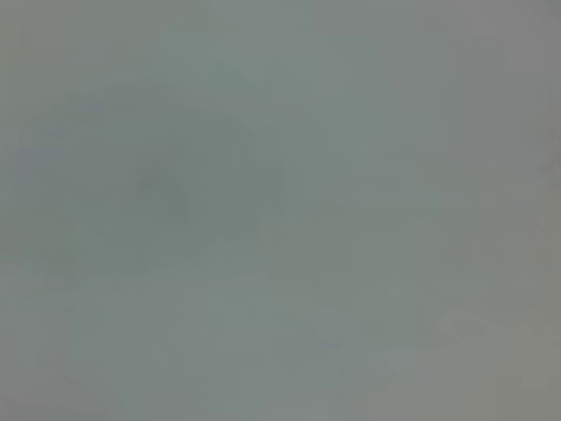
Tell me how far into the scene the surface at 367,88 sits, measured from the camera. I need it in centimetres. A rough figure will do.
48
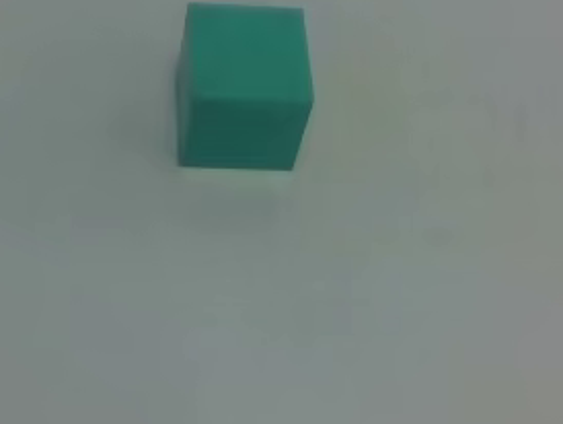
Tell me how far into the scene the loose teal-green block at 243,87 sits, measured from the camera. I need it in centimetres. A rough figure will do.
39
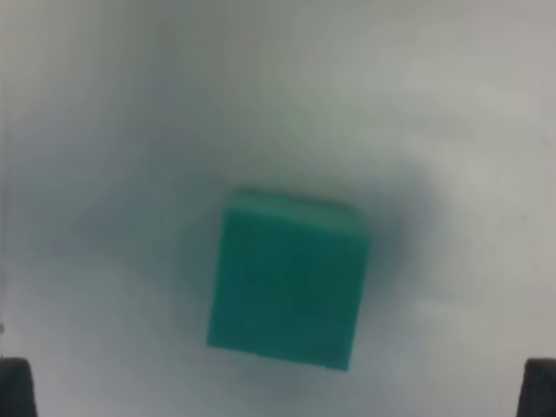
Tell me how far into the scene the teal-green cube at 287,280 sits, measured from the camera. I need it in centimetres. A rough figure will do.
18
